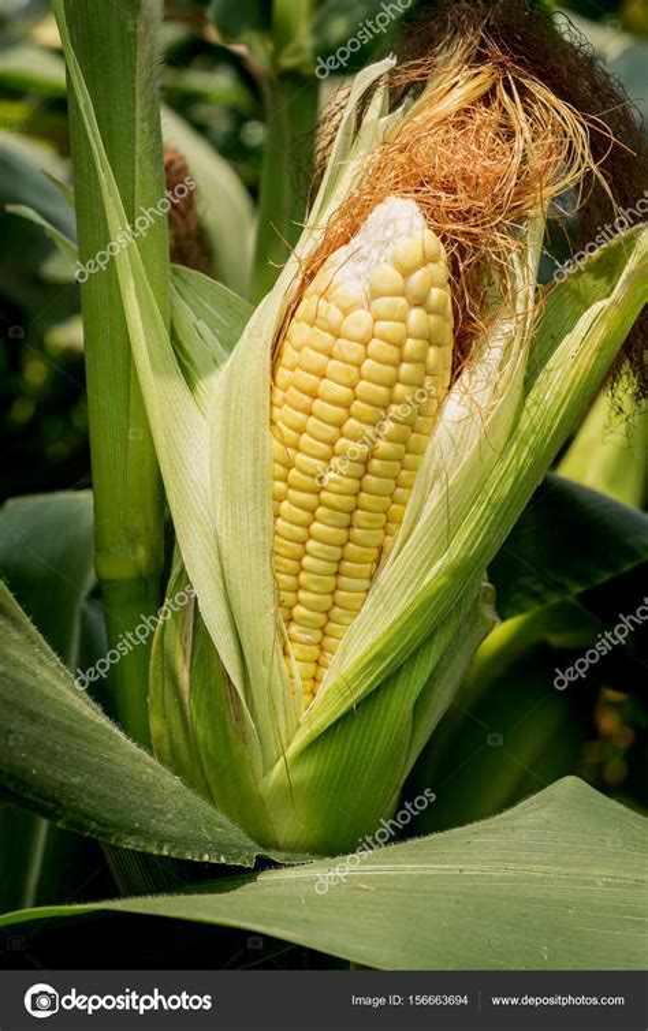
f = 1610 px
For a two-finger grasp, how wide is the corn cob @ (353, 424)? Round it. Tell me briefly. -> Around 4 cm across.
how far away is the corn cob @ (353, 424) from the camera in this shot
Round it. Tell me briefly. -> 45 cm or so.
